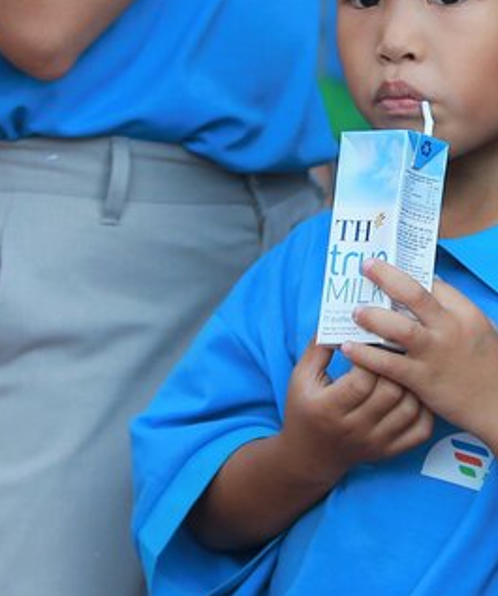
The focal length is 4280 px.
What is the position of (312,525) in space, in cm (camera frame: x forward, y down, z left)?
(404, 21, -6)

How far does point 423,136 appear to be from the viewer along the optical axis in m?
3.66

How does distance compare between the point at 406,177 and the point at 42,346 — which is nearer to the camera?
the point at 406,177

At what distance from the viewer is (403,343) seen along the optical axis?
3.62 meters

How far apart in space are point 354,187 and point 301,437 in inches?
10.8

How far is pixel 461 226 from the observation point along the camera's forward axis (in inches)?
163

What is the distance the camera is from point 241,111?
456cm

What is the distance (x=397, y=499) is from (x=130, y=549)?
604mm

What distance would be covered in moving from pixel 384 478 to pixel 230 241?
753mm

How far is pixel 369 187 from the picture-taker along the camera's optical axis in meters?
3.63

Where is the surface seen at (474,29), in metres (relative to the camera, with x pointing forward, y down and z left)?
(4.02, -0.25, -0.21)

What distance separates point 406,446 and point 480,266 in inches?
10.6

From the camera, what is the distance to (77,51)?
4287 millimetres

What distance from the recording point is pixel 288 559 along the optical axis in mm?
4075

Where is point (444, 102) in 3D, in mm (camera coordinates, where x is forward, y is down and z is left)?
(3970, -182, -182)

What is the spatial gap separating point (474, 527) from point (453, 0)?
1.71ft

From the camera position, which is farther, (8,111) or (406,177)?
(8,111)

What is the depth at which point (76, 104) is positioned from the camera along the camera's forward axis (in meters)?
4.43

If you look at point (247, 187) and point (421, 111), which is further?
point (247, 187)

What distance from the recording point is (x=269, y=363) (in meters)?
4.14

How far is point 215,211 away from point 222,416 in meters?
0.51
